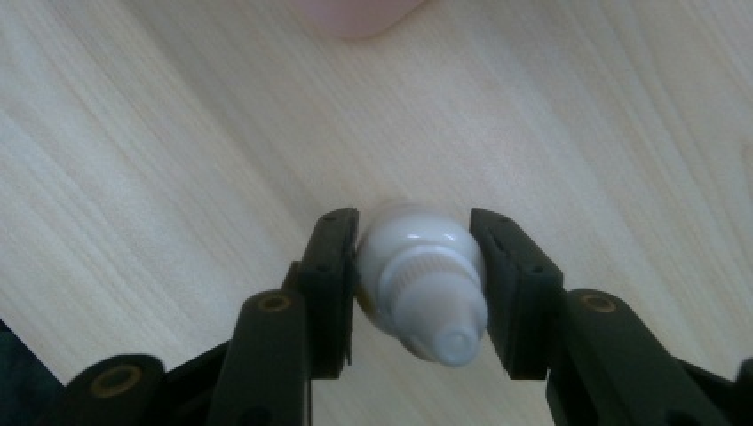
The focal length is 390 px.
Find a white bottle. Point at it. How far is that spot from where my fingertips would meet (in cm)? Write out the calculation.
Where the fingertips would meet: at (406, 242), depth ≈ 11.2 cm
White bottle: at (421, 286), depth ≈ 7.4 cm
Ahead = object depth - fingertip depth = 7.4 - 11.2 = -3.8 cm
Right of the fingertips ≈ 0.0 cm
Down from the fingertips ≈ 0.6 cm
Straight-line distance = √(ahead² + right² + down²) = √((-3.8)² + 0.0² + 0.6²) = 3.8 cm
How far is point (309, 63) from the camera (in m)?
0.131
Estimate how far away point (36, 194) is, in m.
0.134
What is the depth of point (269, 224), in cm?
13.7
